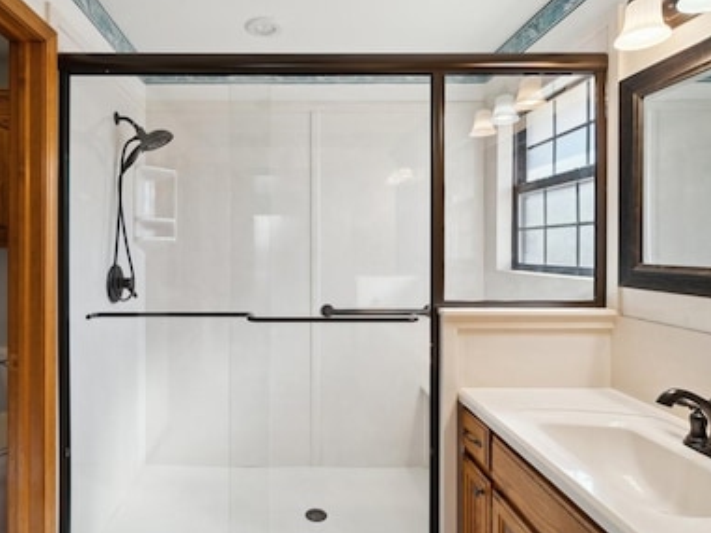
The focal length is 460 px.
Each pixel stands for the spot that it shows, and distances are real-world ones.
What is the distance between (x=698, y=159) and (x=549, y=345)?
0.76 metres

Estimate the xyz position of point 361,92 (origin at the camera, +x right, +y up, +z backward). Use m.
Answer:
(0.01, 0.77, -2.03)

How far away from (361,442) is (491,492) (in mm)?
873

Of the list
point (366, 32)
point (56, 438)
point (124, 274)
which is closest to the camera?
point (56, 438)

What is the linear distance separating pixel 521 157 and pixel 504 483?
48.2 inches

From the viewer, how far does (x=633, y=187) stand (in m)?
1.76

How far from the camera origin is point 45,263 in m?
1.55

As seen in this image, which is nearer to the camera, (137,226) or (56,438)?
(56,438)

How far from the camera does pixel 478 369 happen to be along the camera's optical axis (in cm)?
184

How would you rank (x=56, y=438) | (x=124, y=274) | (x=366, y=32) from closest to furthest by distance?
(x=56, y=438)
(x=124, y=274)
(x=366, y=32)

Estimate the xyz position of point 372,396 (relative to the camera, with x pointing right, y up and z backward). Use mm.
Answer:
(60, -619, -2234)

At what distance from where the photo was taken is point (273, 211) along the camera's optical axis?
197cm

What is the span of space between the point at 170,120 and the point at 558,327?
1.81 metres

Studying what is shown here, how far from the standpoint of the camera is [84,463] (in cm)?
179

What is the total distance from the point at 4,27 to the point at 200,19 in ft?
3.07

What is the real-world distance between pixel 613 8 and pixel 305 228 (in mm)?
1426

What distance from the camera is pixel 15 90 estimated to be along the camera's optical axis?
151cm

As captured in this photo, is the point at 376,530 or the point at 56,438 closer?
the point at 56,438

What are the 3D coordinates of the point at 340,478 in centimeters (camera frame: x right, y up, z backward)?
(-9, -105, -230)

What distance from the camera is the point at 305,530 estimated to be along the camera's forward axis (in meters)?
1.97

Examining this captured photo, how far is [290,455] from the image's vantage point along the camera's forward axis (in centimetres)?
221

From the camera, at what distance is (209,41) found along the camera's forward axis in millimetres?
2334
